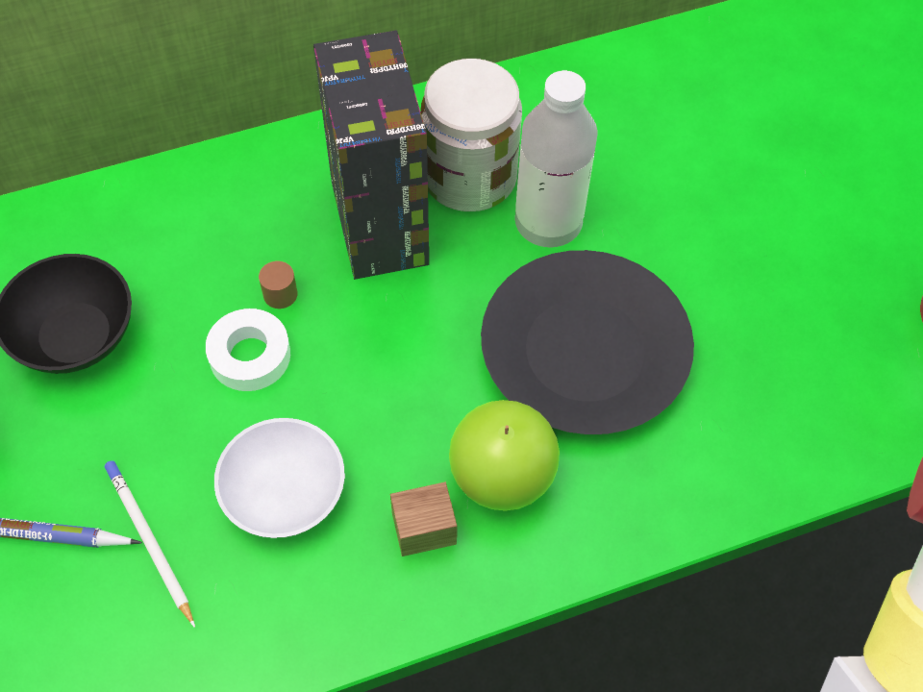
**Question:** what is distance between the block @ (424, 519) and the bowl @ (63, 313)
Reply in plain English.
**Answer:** ~13.9 in

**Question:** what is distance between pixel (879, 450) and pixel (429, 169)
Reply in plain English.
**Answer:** ~16.8 in

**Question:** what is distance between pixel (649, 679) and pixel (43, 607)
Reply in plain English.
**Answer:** ~37.6 in

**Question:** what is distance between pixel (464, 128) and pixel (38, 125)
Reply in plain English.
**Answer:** ~21.3 in

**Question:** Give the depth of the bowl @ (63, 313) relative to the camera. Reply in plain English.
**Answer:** Roughly 39.2 in.

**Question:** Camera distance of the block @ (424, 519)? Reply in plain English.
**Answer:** It's roughly 34.5 in from the lens.

